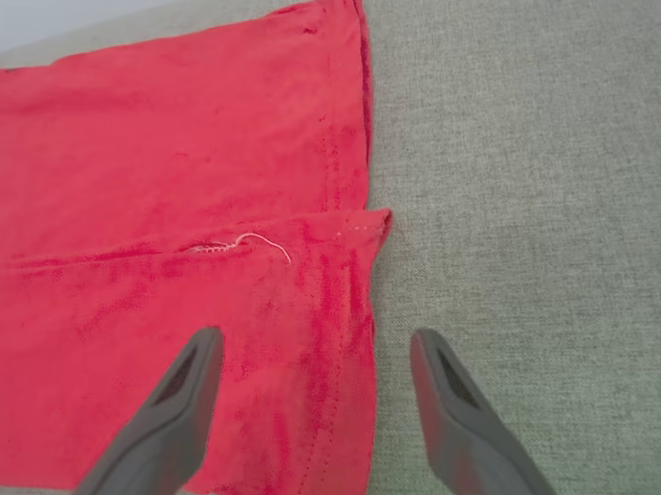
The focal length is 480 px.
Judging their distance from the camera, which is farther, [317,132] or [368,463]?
[317,132]

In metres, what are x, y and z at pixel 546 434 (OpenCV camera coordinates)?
(0.065, 0.056, 0.143)

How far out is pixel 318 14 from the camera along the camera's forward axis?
0.26 m

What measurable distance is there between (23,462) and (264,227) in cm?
12.8

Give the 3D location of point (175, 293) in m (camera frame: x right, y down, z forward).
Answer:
(-0.060, 0.018, 0.180)

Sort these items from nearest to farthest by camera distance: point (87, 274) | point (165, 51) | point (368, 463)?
point (368, 463), point (87, 274), point (165, 51)

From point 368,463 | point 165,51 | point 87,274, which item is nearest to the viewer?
point 368,463

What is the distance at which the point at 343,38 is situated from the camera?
0.778 feet

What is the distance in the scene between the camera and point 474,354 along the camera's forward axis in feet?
0.52

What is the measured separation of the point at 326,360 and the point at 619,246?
107mm

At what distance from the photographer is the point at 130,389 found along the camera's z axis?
166mm

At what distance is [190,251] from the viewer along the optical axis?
186 mm

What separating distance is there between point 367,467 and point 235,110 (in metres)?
0.17

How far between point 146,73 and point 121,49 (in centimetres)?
3.7

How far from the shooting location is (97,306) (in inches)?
7.31

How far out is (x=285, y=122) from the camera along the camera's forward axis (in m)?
0.22

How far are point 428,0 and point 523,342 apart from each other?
0.637ft

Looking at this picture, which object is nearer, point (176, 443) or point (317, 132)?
point (176, 443)

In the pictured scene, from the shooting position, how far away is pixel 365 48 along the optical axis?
0.762ft

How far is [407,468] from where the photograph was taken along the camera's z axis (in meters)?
0.14

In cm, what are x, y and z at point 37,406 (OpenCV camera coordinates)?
(-11.4, 6.2, 17.6)

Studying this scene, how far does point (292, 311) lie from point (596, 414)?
98 millimetres

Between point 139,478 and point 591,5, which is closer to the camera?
point 139,478
